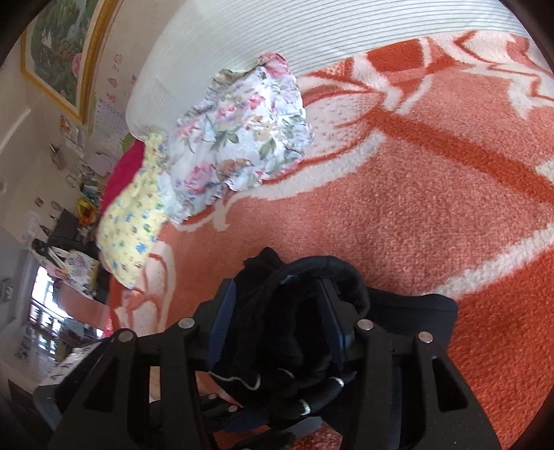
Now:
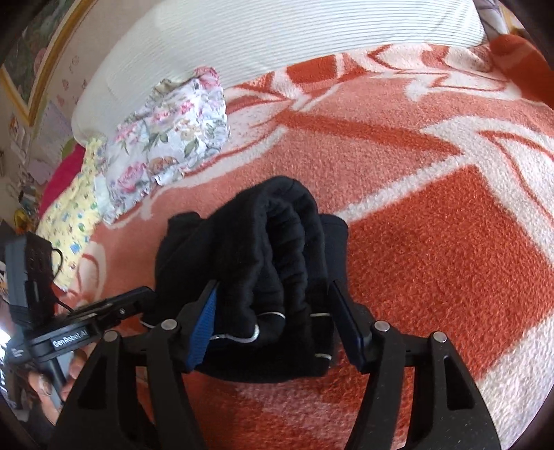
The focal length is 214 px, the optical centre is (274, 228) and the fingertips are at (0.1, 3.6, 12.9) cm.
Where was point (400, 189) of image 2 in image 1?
[516, 256]
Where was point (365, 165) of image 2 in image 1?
[485, 215]
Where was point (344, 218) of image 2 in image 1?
[457, 289]
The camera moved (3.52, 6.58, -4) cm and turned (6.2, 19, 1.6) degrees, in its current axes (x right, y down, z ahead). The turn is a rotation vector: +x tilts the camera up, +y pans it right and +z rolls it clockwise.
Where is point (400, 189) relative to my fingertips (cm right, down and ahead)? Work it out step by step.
Match in image 1: (516, 256)
Lens distortion: too large to triangulate
Depth by eye ≈ 17.3 cm
Right of the camera ≈ 11.8 cm
Down from the camera ≈ -3.7 cm
Offset = (right, down, depth) - fingertips = (11.8, -3.7, 17.3) - (0.1, 3.6, 12.9) = (11.7, -7.3, 4.4) cm
Between the fingers? no
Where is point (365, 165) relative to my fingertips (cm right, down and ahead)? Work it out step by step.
Match in image 1: (485, 215)
Lens distortion: noticeable, but triangulation still works here
Corrected for the turn = (485, 215) rotated by (-6.2, -19, -1.6) degrees = (376, 235)
Shift in y = 235 - 165 = 70 px
Pixels from centre = 235 - 228 = 7 px
Depth = (focal length * move down - pixels from centre * move ahead) / shift = (214 * 6.58 - 7 * (-4)) / 70 = (1408.12 - (-28)) / 70 = 1436.12 / 70 = 20.5 cm
Right of the camera ≈ 9.7 cm
Down from the camera ≈ -6.7 cm
Offset = (right, down, depth) - fingertips = (9.7, -6.7, 20.5) - (0.1, 3.6, 12.9) = (9.6, -10.3, 7.6) cm
Between the fingers? no
